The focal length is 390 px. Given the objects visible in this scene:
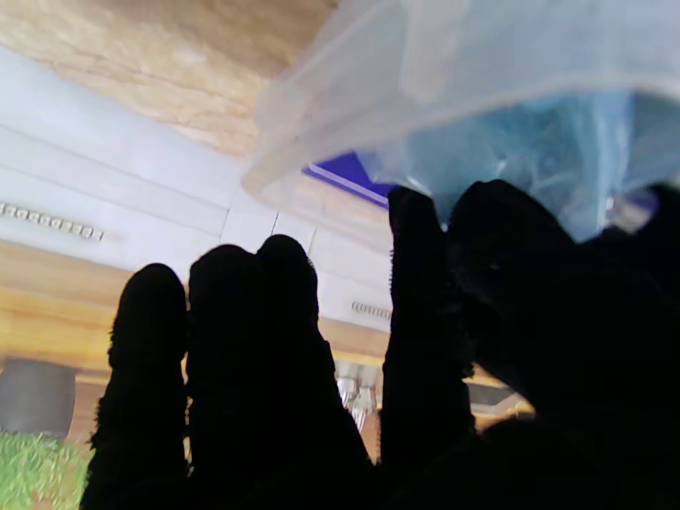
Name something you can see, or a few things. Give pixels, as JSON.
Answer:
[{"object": "bubble film", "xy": [535, 156]}, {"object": "crate wall", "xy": [494, 85]}]

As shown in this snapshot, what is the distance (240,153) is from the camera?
0.975ft

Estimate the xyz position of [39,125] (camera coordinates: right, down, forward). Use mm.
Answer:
(-215, -93, 258)

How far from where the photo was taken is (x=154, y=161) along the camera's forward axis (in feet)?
0.998

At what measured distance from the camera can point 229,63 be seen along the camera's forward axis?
0.181 meters

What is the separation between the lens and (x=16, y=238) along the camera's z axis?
0.263 meters

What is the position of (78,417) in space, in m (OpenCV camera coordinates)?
(-0.204, 0.127, 0.283)

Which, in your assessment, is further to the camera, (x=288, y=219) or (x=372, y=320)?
(x=372, y=320)

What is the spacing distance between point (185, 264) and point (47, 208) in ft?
0.375

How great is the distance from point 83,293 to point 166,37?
217 mm

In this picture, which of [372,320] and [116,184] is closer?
[116,184]

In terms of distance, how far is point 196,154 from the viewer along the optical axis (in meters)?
0.320

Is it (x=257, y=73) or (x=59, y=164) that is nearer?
(x=257, y=73)

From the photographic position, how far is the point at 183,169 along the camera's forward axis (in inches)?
12.58

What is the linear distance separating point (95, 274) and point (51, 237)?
0.138 ft

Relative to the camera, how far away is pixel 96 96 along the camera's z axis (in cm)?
25.6

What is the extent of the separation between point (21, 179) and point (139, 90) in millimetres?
119

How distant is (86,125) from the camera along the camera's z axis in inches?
10.72
